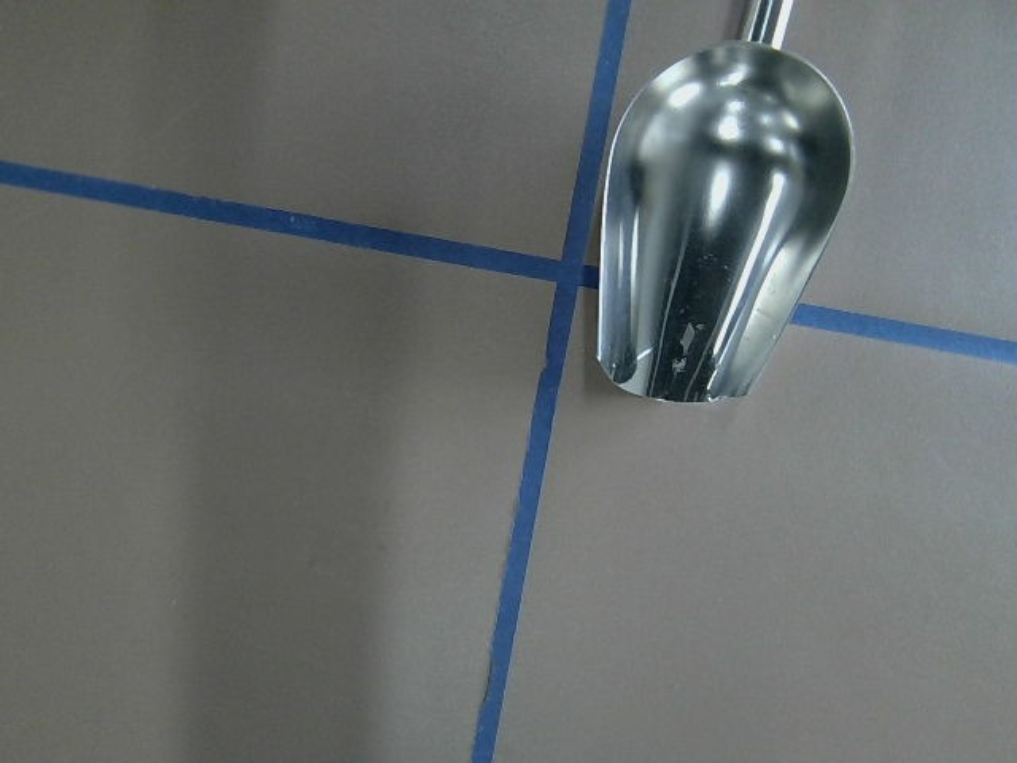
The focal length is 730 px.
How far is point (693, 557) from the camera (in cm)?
34.2
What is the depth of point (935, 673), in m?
0.349
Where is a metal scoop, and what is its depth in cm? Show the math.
Pixel: (728, 170)
Edges: (607, 186), (836, 213)
Size in pixels = sqrt((836 - 607)^2 + (213 - 186)^2) = 231 px
True size ≈ 9.2 cm
Depth = focal length * true size / size in pixels = 730 * 9.2 / 231 = 29.1 cm
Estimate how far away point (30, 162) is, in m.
0.321
